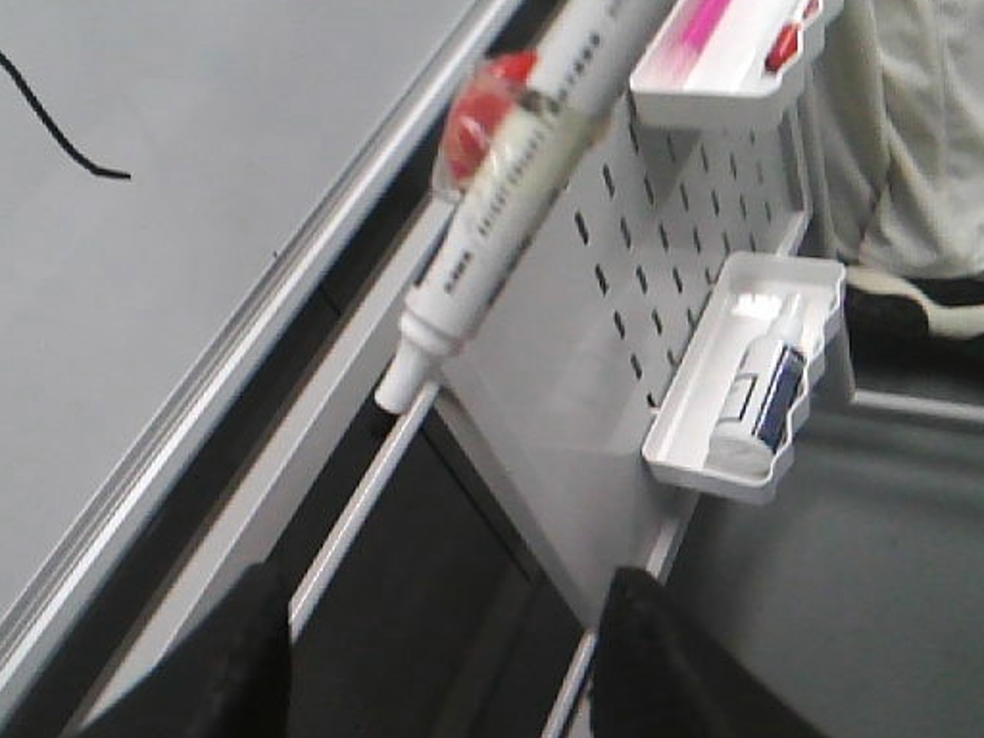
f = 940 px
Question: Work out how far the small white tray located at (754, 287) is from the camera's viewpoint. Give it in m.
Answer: Somewhere near 0.704 m.

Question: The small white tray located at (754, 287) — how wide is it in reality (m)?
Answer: It's about 0.086 m across.

